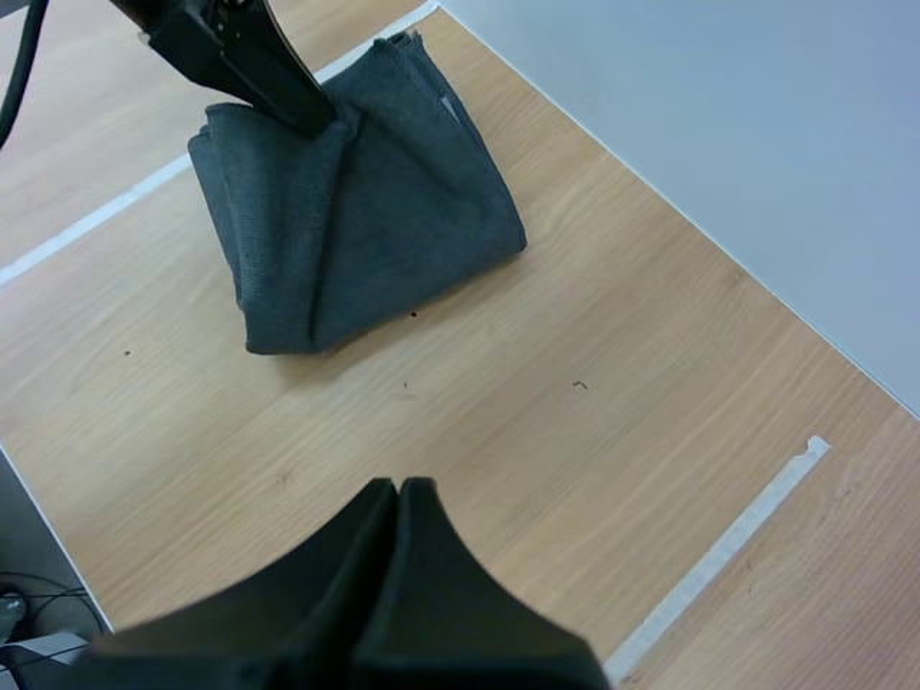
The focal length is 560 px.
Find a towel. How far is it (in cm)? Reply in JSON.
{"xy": [361, 216], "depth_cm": 37.6}
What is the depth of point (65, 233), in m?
0.390
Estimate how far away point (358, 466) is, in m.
0.341
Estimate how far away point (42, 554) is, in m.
0.963
